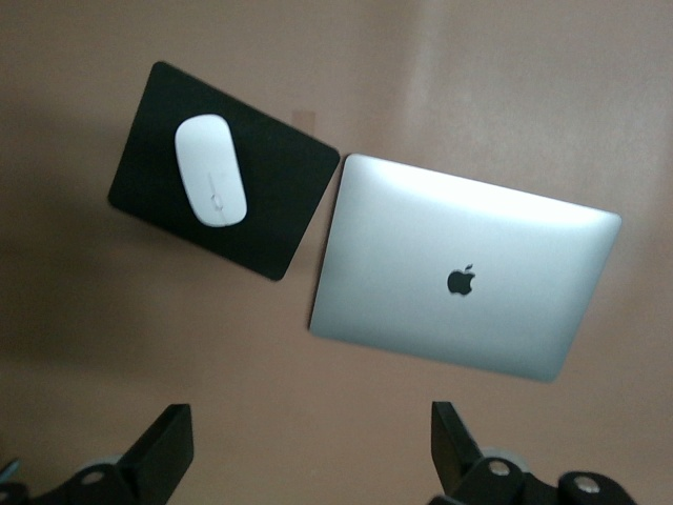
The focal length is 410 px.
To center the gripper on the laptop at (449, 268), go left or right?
Right
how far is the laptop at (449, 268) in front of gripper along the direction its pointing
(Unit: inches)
11.4 in
